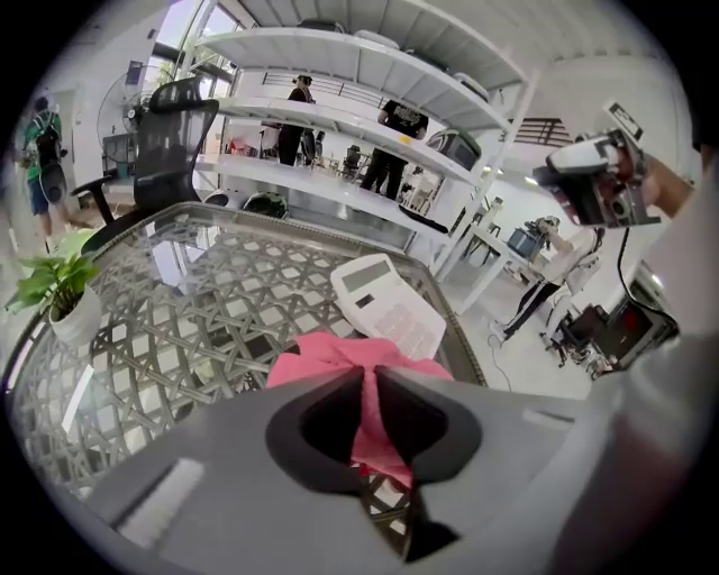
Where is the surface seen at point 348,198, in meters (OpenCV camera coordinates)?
(-0.077, -0.495, 0.889)

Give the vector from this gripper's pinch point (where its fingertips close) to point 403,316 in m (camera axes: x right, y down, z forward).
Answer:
(0.044, -0.015, 0.095)

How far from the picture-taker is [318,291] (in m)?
0.236

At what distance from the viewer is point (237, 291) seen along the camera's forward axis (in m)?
0.185

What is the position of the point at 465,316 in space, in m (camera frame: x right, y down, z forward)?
(1.065, 0.318, 1.569)

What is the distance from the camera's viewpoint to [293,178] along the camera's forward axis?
2.787 ft

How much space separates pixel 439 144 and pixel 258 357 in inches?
48.14

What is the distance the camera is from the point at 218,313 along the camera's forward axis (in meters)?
0.154

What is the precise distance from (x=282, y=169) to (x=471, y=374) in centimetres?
142.3

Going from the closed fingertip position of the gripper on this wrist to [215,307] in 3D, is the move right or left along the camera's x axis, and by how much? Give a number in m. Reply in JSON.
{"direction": "left", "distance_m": 0.177}

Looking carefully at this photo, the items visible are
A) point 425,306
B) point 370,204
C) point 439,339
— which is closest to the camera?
point 439,339

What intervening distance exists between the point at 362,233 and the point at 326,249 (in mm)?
1394

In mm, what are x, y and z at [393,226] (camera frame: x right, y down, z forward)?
(319, -603, 1646)

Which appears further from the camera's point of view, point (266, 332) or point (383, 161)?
point (383, 161)

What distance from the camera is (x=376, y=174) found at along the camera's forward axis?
161.1 cm

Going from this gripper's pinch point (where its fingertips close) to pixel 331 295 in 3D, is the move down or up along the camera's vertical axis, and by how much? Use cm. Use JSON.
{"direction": "up", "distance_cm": 3.8}

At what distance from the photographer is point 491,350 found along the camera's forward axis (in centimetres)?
129.4

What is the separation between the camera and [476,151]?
753 millimetres

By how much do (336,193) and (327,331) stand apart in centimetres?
89.1

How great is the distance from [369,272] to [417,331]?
0.097m

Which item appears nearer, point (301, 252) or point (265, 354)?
point (265, 354)

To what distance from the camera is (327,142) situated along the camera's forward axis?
15.556 ft

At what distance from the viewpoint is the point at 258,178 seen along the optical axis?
0.746m

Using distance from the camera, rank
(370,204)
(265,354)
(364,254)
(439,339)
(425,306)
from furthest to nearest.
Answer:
(370,204) → (364,254) → (425,306) → (439,339) → (265,354)

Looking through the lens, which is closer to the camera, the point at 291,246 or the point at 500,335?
the point at 291,246

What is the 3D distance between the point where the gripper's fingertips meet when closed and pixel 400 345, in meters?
0.070

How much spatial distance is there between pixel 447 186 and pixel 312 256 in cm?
157.0
